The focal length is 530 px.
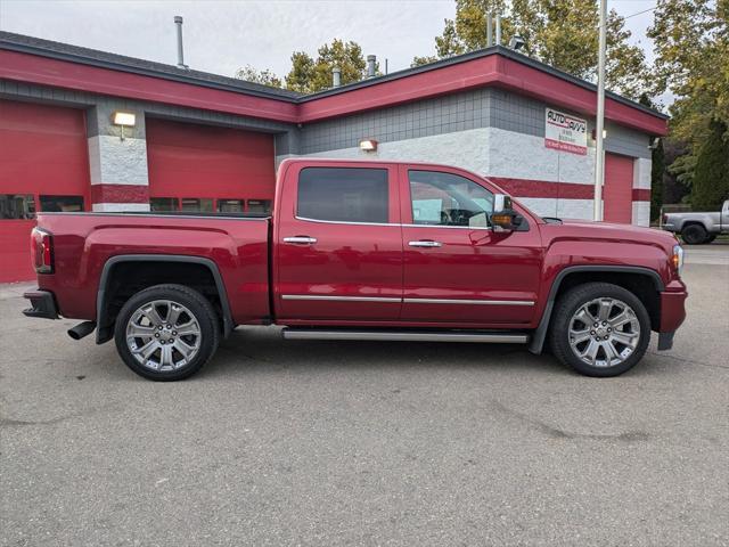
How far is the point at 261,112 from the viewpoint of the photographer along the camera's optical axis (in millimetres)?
13500

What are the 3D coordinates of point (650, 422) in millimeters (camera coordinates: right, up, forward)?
(2015, -1046, 3717)

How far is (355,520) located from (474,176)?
3278 mm

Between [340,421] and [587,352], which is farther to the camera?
[587,352]

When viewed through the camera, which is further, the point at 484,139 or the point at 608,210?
the point at 608,210

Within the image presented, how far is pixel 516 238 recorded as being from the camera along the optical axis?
466 cm

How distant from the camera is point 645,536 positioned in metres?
2.41

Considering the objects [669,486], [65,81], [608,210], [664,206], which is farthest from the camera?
[664,206]

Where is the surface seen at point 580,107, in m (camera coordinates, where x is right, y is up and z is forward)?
(5.43, 4.17, 13.28)

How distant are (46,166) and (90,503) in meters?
10.2

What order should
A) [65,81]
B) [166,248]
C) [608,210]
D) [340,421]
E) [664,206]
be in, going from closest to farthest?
[340,421]
[166,248]
[65,81]
[608,210]
[664,206]

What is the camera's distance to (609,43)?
26.7 m

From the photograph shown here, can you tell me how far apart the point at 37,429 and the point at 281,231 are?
2313 millimetres

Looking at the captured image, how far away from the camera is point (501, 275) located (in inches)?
183

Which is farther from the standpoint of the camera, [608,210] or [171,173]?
[608,210]

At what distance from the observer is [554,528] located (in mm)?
2473

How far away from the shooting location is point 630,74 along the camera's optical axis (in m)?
26.8

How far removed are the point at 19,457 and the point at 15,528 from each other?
0.85m

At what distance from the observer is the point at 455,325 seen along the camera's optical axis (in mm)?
4809

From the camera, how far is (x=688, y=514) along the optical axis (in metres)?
2.57

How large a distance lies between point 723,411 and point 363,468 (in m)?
2.79

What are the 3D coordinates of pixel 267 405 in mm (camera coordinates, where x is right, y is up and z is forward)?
(-747, -1009, 4051)

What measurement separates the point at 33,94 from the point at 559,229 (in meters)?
10.1
